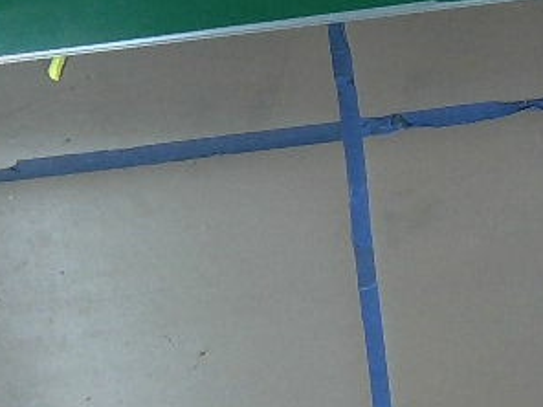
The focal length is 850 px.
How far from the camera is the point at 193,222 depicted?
45.7 cm

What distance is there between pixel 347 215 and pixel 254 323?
3.08 inches

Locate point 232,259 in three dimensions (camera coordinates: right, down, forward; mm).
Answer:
(-21, 30, 459)

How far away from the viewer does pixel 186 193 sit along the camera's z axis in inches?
17.93

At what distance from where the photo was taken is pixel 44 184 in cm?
45.9

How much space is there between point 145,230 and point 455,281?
16.9 centimetres

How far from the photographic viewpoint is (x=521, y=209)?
1.464 ft

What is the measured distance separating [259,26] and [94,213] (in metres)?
0.150

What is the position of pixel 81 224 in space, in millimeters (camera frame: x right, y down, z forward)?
(-101, 12, 461)

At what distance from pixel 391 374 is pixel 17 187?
22.5 centimetres

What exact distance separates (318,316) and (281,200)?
0.066 metres

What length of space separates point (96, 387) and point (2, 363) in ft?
0.171

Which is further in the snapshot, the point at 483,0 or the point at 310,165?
the point at 310,165

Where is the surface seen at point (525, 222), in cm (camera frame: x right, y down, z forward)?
(13.6, 1.0, 44.7)

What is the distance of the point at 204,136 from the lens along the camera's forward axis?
45.1 centimetres

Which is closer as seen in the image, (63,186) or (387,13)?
(387,13)

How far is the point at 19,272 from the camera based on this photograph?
466 millimetres

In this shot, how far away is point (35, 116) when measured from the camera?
45.5 centimetres

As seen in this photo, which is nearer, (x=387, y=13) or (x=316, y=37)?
(x=387, y=13)

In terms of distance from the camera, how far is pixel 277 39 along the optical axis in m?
0.443

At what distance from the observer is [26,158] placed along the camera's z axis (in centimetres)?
45.8
